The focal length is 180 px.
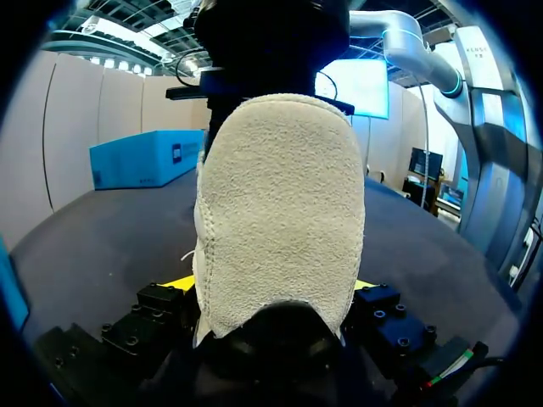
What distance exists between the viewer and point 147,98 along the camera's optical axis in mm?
1699

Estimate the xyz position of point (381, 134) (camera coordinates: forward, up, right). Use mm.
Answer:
(1837, 939, 1423)

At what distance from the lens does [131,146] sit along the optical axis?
331mm

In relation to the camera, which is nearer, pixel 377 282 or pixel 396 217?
pixel 377 282

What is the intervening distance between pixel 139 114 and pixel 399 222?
9.175 feet

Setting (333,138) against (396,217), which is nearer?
(333,138)

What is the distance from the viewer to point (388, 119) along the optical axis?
4.185ft

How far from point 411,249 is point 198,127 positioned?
2.802 meters

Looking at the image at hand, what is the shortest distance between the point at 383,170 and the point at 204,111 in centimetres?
268.7

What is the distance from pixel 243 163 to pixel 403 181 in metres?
2.830

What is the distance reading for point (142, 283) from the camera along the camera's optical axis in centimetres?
12.1

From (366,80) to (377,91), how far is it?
0.158m

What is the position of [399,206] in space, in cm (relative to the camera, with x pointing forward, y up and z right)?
(33.0, 0.3, 29.2)

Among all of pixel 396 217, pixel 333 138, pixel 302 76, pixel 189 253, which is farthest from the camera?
pixel 396 217

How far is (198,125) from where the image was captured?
92.36 inches

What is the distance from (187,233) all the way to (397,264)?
25.3 centimetres

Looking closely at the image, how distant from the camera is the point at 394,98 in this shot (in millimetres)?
1635

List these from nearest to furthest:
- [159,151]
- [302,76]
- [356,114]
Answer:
[302,76]
[159,151]
[356,114]

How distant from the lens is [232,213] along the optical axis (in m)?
0.059

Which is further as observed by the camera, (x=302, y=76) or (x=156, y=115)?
(x=156, y=115)

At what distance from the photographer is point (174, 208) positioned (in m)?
0.276

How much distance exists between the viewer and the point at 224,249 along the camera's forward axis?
0.059m

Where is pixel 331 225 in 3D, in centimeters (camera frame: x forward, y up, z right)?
(5.9, -0.6, 2.1)
